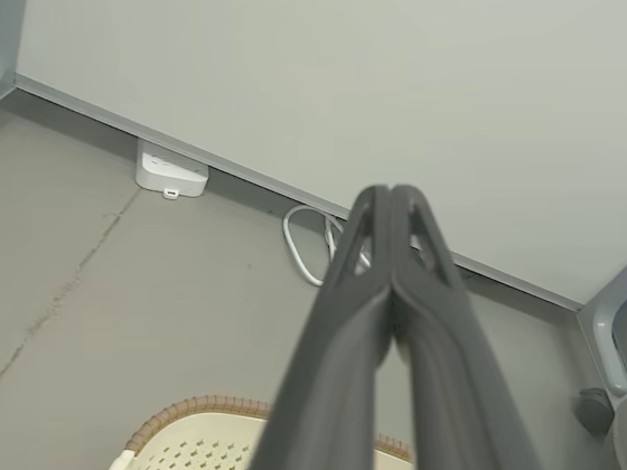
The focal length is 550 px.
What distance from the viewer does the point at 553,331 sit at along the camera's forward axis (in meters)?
0.951

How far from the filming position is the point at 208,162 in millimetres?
792

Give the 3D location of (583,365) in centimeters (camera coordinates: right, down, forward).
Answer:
(46.5, 22.8, 91.6)

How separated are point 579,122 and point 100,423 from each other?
646mm

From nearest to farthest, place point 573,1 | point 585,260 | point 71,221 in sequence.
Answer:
1. point 573,1
2. point 71,221
3. point 585,260

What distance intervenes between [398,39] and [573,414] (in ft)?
2.065

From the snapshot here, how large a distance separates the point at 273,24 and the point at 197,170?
0.865 ft

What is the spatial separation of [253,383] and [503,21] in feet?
1.685

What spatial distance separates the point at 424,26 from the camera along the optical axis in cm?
62.1

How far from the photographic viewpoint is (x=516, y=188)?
0.759m

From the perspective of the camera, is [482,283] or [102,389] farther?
[482,283]

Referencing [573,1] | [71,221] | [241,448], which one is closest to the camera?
[241,448]

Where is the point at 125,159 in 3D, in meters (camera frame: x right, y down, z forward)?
(-0.266, -0.112, 0.835)

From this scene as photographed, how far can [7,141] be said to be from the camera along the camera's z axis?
77.4 centimetres

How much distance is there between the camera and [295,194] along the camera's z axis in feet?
2.653

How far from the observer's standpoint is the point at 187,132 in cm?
76.9

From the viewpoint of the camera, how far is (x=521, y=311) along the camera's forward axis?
3.133 feet

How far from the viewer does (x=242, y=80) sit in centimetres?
70.5

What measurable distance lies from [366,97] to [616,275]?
514mm

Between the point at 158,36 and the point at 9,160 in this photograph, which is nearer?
the point at 158,36

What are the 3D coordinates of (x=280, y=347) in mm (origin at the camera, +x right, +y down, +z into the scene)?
(-37, 137, 718)

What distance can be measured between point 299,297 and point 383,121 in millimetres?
267

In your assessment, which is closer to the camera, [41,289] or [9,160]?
[41,289]
